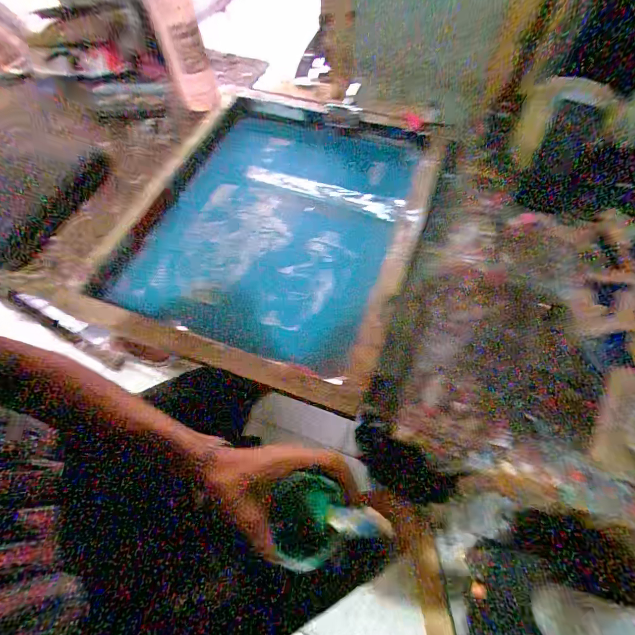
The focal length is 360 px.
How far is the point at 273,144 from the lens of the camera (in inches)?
28.50

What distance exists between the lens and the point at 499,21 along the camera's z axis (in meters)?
0.589

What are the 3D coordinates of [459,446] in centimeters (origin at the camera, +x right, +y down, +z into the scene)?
(17.2, 15.5, 43.3)

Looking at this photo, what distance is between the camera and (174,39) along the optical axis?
0.679 m

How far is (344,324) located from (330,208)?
0.231 meters

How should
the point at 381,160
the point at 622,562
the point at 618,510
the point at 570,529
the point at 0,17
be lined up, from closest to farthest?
1. the point at 618,510
2. the point at 622,562
3. the point at 570,529
4. the point at 381,160
5. the point at 0,17

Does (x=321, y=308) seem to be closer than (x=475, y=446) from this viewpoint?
No

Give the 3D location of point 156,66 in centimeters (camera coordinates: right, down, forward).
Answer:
(-36.4, -57.2, 82.3)

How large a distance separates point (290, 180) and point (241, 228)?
0.131 metres

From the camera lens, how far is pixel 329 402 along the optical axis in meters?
0.440

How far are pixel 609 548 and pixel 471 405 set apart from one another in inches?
13.33

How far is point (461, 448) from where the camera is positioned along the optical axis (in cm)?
43.2

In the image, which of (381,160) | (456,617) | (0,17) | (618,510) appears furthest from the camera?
(0,17)

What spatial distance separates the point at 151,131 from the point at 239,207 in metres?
0.270

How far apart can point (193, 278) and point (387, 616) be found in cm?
88.5

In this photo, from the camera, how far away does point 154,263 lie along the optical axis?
23.17 inches

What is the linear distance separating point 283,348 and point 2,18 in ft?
7.039

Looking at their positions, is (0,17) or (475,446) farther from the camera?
(0,17)

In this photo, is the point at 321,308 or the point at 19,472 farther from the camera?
the point at 321,308

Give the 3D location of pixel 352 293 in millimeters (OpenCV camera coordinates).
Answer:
(52, -37, 530)

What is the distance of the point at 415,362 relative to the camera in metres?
0.482

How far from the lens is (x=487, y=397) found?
0.457 m

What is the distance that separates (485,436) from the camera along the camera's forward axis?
1.419 feet
